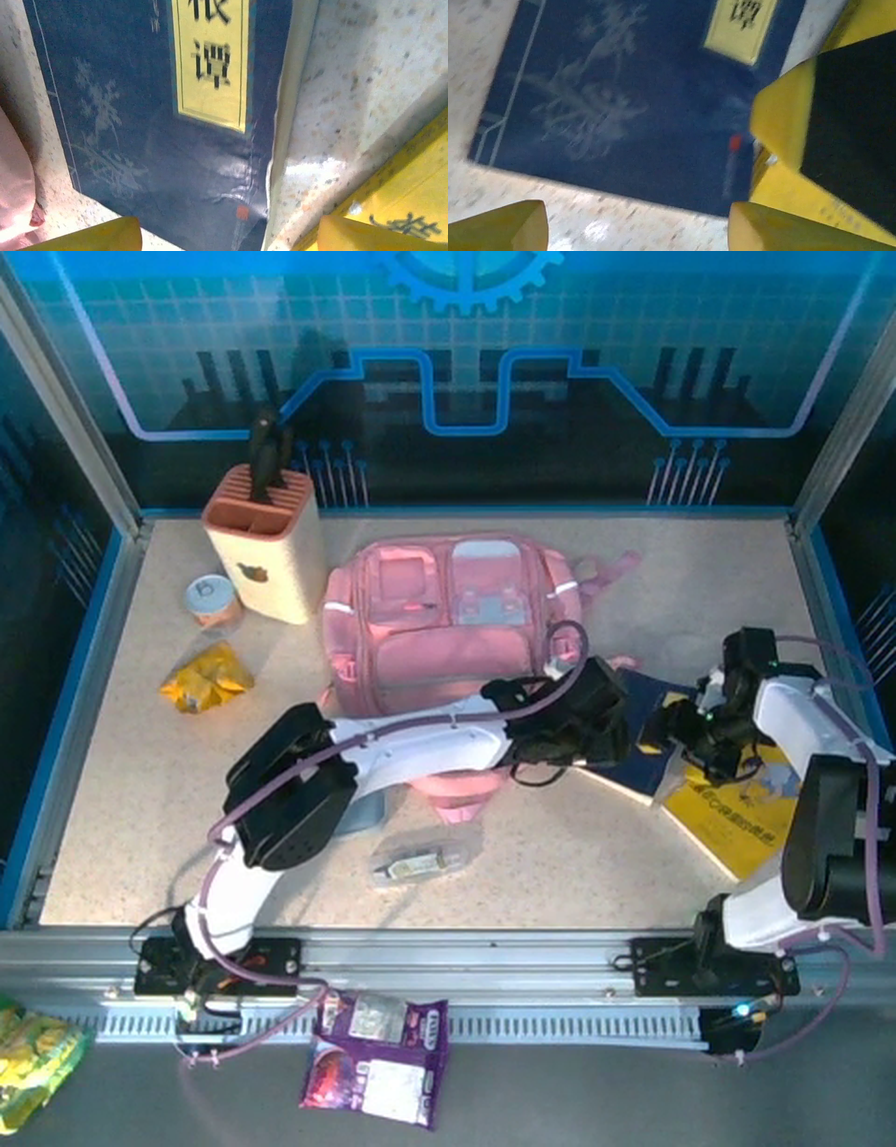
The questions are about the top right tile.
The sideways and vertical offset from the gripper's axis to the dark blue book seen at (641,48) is 0.2 cm to the right and 1.1 cm up.
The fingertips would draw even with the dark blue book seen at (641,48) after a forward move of 9.0 cm.
